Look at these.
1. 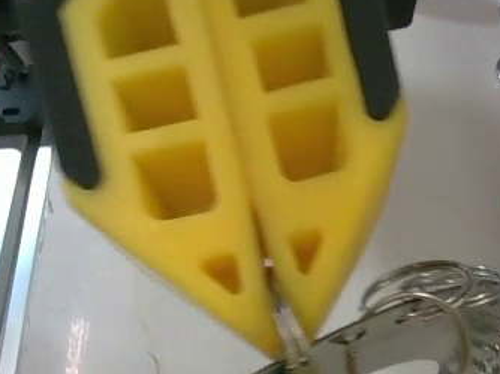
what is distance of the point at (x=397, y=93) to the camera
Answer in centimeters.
8.7 cm
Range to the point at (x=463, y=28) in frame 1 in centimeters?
41.3 cm
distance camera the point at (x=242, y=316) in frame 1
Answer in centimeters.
8.5 cm
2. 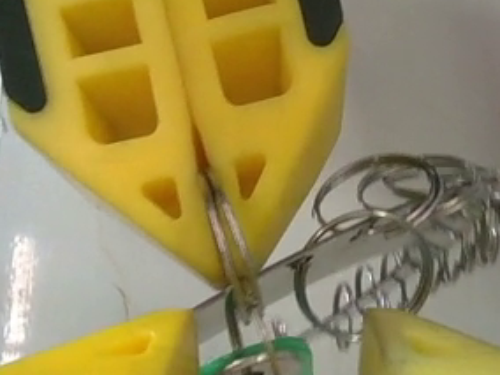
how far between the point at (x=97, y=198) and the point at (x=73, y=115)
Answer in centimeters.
1.2 cm
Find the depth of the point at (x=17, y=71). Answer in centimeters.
9.9 cm
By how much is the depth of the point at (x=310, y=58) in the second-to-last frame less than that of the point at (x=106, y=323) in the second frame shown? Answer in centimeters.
22.1 cm
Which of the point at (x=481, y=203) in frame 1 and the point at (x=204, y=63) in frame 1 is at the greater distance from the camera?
the point at (x=481, y=203) in frame 1
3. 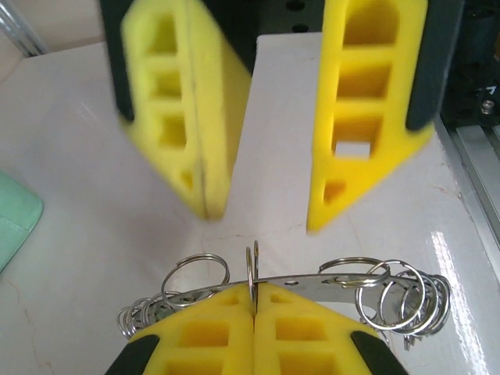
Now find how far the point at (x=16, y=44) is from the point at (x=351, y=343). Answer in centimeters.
88.7 cm
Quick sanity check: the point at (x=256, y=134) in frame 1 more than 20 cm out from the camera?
no
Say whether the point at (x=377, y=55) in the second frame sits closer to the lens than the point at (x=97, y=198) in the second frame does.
no
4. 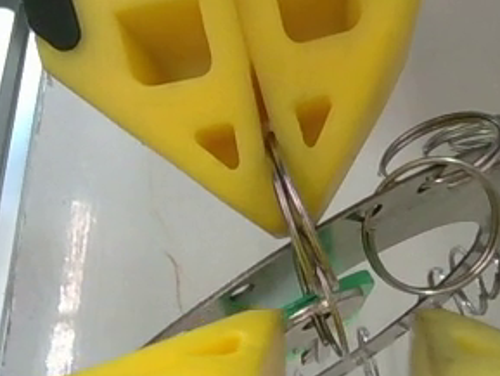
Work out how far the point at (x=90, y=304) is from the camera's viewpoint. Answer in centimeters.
28.7 cm
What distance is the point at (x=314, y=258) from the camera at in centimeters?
9.6 cm
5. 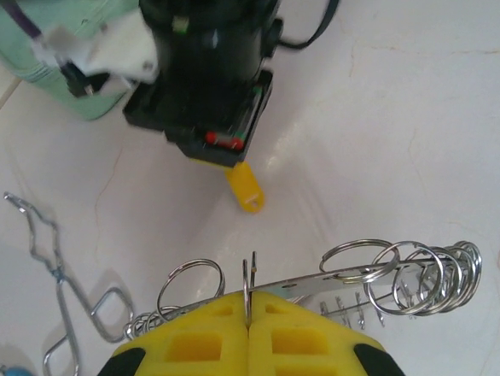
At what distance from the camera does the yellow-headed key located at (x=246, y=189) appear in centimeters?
27.3 cm
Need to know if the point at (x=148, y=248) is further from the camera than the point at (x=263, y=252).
yes
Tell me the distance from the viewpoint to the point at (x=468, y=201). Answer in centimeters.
23.3 cm
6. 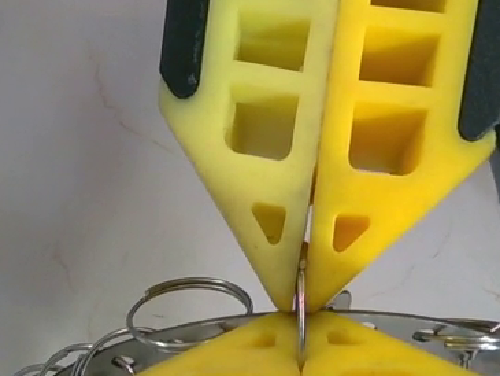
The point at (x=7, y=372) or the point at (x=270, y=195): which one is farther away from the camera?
the point at (x=7, y=372)
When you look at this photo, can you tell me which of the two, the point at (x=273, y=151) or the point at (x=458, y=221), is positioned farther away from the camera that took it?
the point at (x=458, y=221)
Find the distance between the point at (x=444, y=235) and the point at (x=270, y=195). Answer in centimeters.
26.9 cm
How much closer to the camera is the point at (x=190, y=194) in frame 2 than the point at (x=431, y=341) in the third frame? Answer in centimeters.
10.3 cm
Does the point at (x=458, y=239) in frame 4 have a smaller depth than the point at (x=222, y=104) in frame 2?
no
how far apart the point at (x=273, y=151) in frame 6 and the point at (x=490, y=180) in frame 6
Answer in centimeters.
30.4 cm
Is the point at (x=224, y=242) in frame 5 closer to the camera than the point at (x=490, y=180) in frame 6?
yes
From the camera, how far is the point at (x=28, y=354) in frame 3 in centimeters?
26.0 cm
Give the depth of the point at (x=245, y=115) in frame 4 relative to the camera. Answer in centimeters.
8.7 cm
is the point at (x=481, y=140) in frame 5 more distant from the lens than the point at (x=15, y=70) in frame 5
no
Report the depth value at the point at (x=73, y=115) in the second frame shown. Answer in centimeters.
9.9 cm
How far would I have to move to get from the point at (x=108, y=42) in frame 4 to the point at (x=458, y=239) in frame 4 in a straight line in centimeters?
22.5 cm
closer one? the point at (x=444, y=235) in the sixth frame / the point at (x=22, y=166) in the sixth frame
the point at (x=444, y=235) in the sixth frame
